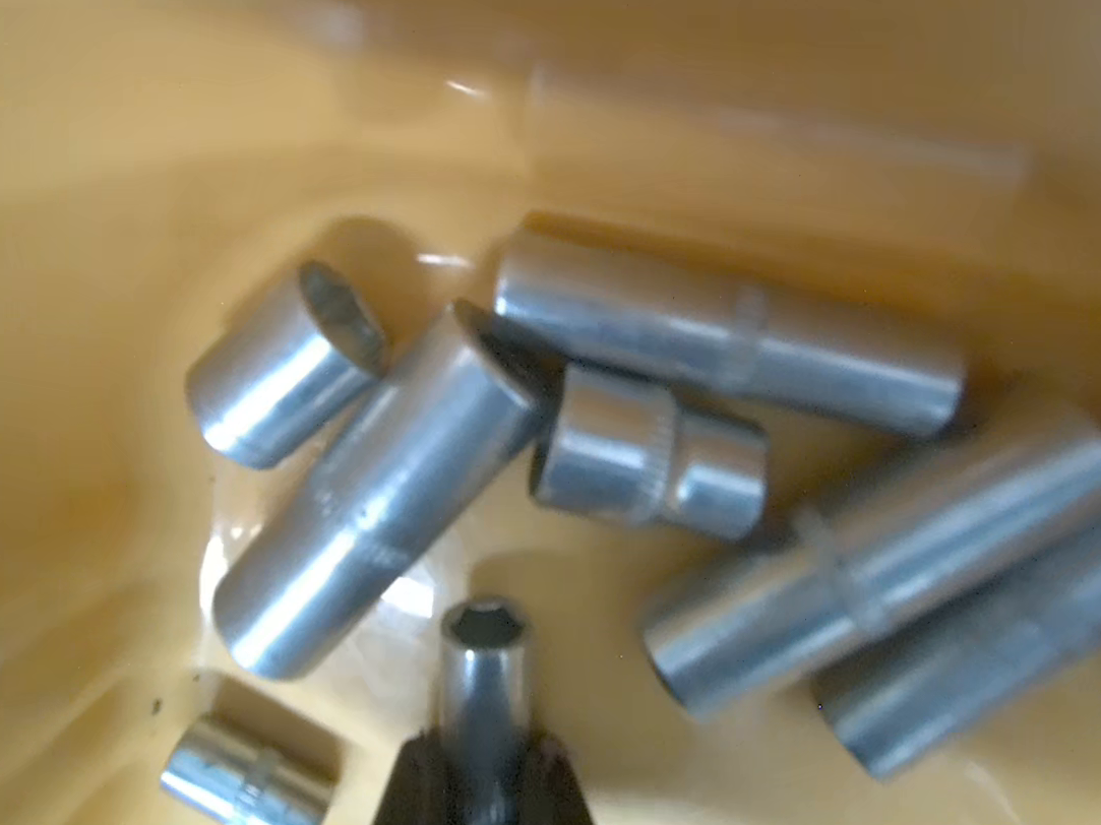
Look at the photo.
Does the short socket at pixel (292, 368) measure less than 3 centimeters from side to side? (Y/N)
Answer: Y.
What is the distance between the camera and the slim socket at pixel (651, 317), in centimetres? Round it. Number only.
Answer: 7
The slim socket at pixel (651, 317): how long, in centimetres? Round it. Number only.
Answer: 5
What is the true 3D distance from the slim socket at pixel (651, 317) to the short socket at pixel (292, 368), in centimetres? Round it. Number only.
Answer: 4
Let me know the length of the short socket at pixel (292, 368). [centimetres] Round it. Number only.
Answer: 2
